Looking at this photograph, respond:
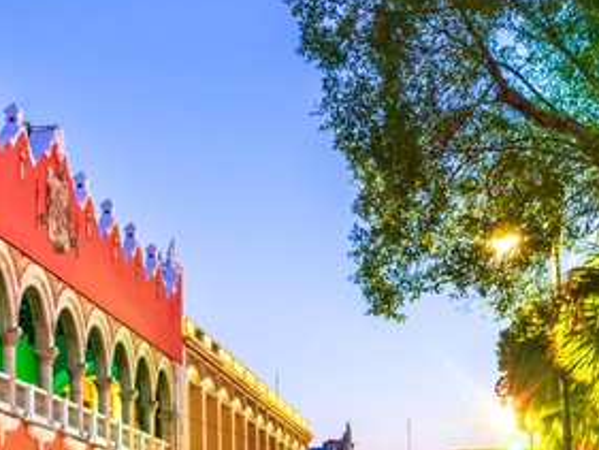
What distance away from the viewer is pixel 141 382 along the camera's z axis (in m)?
46.2

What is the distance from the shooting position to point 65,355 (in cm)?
4102

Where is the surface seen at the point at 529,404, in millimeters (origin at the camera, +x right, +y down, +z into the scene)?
(4455, 3477, 37072)

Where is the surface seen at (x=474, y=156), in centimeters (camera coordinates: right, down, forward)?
(180, -71, 1952)

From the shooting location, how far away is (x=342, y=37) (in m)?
18.7

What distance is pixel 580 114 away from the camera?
1877 cm

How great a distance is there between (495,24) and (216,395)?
125ft

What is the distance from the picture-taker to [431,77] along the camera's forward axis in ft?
62.8

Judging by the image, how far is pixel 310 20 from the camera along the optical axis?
61.5ft

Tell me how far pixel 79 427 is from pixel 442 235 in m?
18.9

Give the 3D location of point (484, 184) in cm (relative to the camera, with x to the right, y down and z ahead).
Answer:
(192, -43, 1956)

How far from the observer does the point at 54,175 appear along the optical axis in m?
37.0

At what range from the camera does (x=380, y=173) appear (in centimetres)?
1962

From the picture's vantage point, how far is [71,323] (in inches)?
1516

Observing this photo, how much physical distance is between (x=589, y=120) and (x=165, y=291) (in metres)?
31.3
